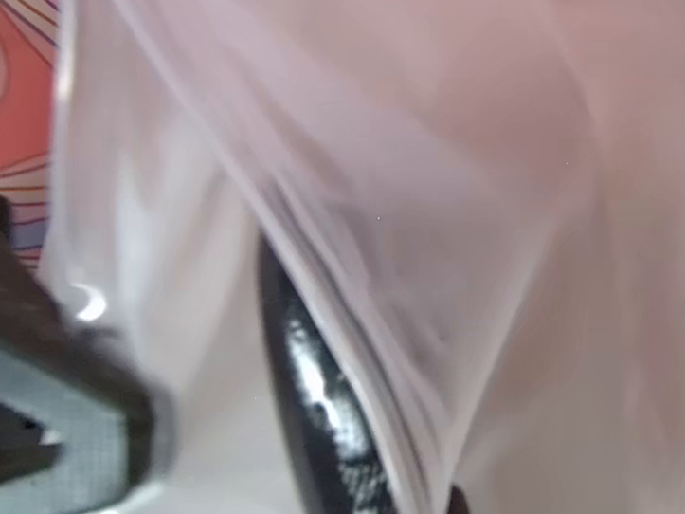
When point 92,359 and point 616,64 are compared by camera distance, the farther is point 616,64.
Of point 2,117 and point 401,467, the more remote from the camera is point 2,117.
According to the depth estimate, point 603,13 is 26.1 centimeters from the camera.
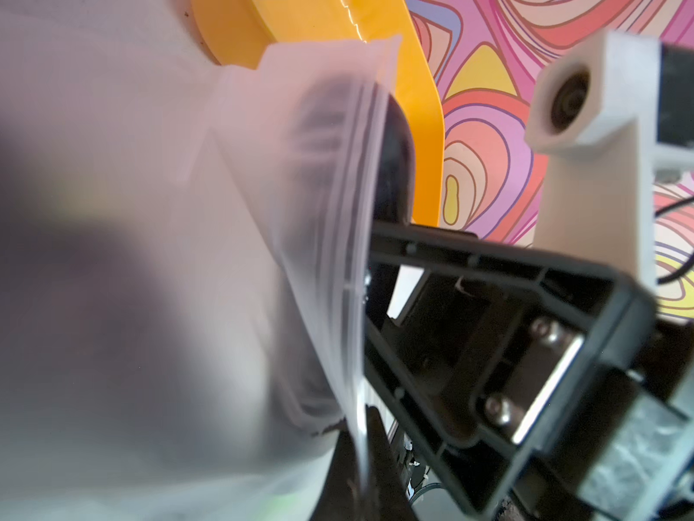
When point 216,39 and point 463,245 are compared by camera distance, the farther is point 216,39.
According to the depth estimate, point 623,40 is 9.0 centimeters from the camera.
